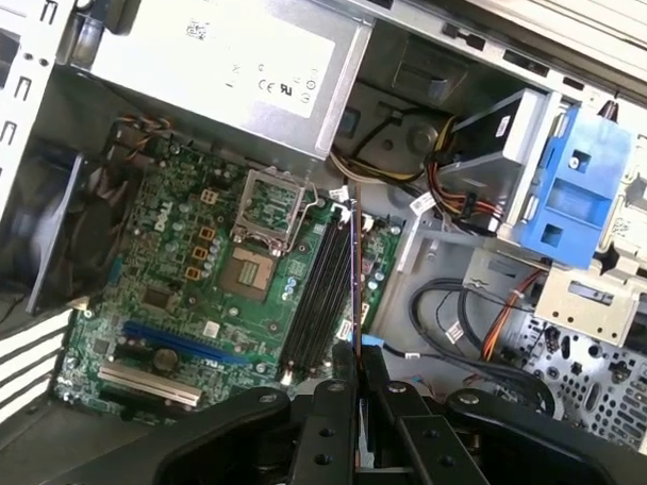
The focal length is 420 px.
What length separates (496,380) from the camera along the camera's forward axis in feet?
1.145

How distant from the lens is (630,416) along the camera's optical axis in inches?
10.70

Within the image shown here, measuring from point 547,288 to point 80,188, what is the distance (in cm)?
26.9

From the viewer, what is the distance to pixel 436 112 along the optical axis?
375mm

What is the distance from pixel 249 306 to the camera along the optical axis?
37.4 cm

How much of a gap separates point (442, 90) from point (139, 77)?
162 millimetres

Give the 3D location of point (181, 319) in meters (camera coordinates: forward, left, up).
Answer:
(0.370, 0.125, -0.068)

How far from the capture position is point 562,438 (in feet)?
0.291

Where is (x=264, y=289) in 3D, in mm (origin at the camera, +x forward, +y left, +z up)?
(371, 52, -42)

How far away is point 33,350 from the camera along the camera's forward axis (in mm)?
315

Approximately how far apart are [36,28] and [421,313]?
35.1 cm

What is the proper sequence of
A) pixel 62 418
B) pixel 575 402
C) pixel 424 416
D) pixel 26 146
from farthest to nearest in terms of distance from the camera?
pixel 62 418 → pixel 575 402 → pixel 26 146 → pixel 424 416

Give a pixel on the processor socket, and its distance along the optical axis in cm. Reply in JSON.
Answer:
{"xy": [265, 204], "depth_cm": 36.9}

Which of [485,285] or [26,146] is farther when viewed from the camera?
[485,285]

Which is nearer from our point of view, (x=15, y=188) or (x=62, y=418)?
(x=15, y=188)

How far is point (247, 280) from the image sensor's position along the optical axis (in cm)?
37.1

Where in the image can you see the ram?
[355,274]

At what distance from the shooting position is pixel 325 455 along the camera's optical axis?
81mm

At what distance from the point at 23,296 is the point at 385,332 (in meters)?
0.287
